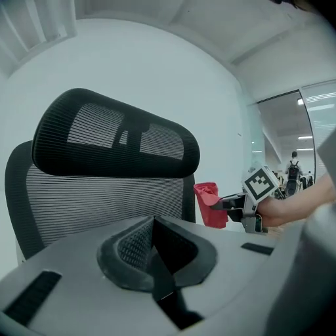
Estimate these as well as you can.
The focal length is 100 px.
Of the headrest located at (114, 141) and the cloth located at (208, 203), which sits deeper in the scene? The cloth.
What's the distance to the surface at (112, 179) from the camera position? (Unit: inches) 7.5 in.
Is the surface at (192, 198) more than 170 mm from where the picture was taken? Yep.
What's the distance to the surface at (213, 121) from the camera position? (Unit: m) 0.785 m.
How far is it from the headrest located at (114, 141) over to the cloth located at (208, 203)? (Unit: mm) 294 mm.
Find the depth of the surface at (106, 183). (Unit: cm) 17.9 cm.
